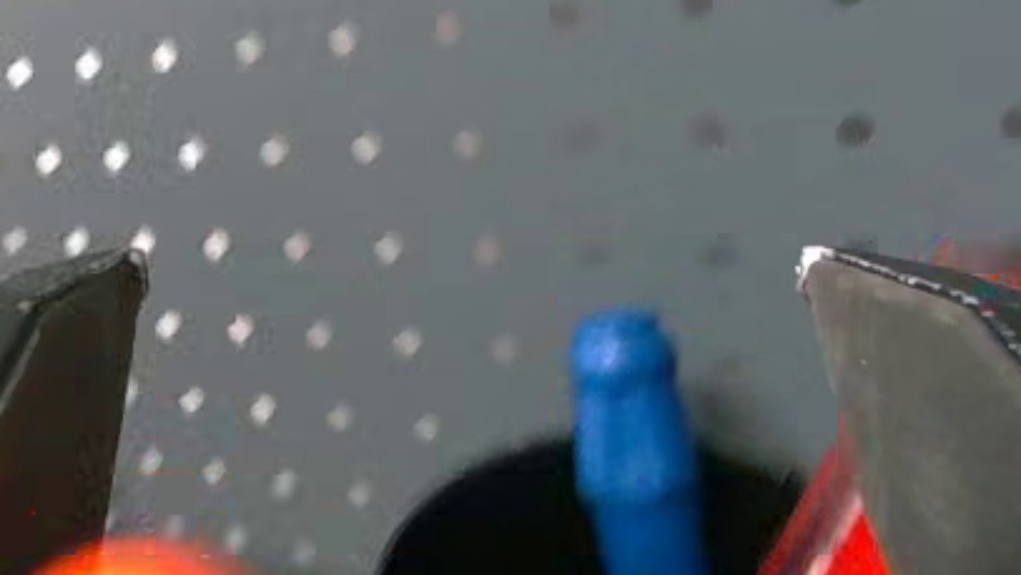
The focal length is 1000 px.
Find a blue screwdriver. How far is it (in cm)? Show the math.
Pixel: (638, 470)
Endpoints: (597, 541), (700, 517)
Apparent size = √((700 - 597)² + (541 - 517)²) = 106 px
Actual size ≈ 1.8 cm
Depth = focal length · actual size / apparent size = 1000 · 1.8 / 106 = 17.0 cm
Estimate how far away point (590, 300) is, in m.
0.21
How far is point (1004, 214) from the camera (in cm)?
17.0
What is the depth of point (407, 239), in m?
0.23
